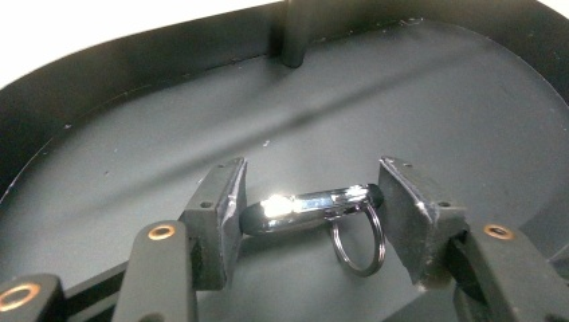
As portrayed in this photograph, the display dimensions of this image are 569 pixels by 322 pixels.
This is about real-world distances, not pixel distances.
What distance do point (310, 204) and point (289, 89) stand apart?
0.076m

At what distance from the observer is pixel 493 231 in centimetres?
6.5

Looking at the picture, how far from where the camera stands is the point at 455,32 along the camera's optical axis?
18.3 cm

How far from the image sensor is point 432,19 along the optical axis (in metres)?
0.185

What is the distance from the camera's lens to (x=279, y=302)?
10.6cm

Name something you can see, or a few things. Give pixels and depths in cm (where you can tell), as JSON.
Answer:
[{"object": "shiny metal clip", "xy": [302, 205], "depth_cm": 8.8}, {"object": "key ring", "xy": [358, 243]}]

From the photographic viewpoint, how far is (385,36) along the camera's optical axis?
0.567 feet

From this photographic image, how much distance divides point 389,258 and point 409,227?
4.6 cm

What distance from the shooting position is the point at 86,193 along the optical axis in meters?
0.112

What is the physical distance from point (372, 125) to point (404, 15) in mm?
86

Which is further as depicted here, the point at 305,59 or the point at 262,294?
the point at 305,59

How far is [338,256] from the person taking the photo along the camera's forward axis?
115mm

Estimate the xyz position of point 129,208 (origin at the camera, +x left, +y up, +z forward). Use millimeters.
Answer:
(60, -18, 112)

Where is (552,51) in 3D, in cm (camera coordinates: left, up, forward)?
(-15.7, 6.4, 17.0)

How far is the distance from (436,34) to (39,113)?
0.688 ft

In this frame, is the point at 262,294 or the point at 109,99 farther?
the point at 109,99

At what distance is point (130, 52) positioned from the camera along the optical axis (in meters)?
0.118

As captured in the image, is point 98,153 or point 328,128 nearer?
point 98,153
